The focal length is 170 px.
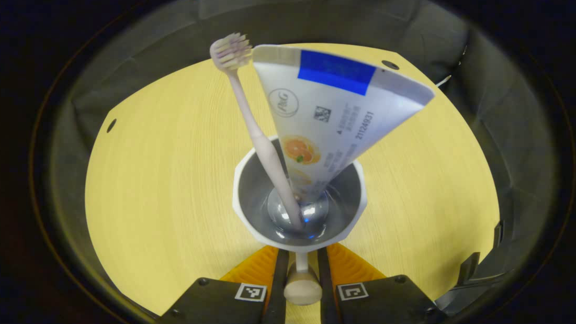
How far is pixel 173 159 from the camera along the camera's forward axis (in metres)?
0.240

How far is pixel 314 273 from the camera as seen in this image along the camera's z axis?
9.2 cm

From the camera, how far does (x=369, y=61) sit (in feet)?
1.140

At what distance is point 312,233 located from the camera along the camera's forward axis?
0.462 feet

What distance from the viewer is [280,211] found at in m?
0.151

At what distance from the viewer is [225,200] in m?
0.210

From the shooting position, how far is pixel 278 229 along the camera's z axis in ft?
0.474

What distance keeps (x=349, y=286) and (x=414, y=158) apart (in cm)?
26.0

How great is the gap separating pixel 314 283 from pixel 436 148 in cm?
34.0

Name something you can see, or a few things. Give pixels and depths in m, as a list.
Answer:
- toothbrush (261,142): 0.100 m
- toothpaste (328,115): 0.050 m
- table (167,179): 0.226 m
- cup (299,199): 0.126 m

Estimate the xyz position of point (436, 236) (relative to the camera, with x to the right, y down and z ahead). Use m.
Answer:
(0.244, 0.136, 0.167)

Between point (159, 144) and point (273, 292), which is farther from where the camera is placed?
point (159, 144)

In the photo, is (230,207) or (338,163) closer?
(338,163)

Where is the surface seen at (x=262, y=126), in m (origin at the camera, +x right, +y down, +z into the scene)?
(-0.040, -0.063, 0.255)

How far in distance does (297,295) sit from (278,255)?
4.7cm

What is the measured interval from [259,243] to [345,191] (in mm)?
136

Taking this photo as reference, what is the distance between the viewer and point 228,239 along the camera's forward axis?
18.8 centimetres

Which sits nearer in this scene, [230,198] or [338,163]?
[338,163]
